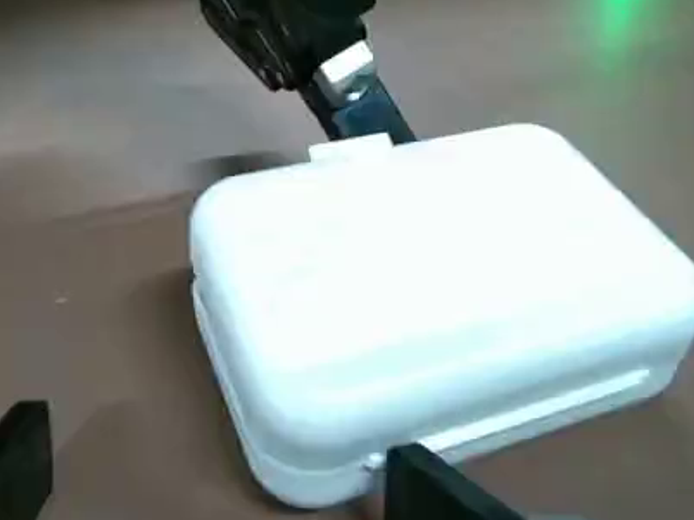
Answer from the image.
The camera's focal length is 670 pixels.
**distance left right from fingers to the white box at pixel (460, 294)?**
5.0 centimetres to the right.

